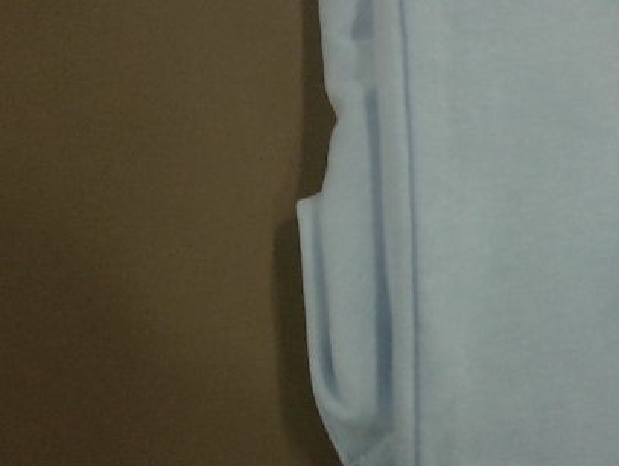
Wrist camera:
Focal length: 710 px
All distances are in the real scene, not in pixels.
How long would a straight line from the point at <175, 383> to the point at <502, 157> be? Reply in plain English.
Looks like 3.7 inches.
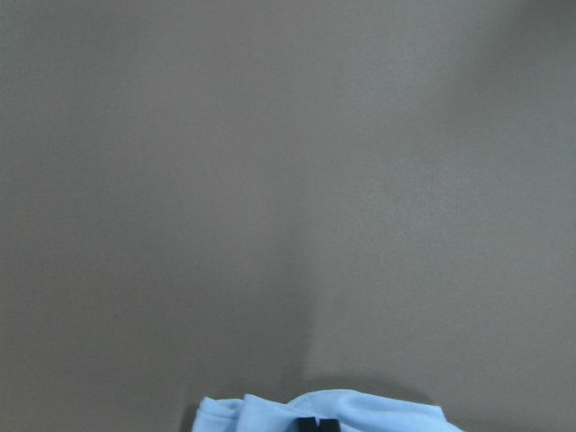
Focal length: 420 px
How long would a straight line from the point at <443, 227> to the point at <517, 418> be? Reply in plain English.
Looks like 3.7 inches.
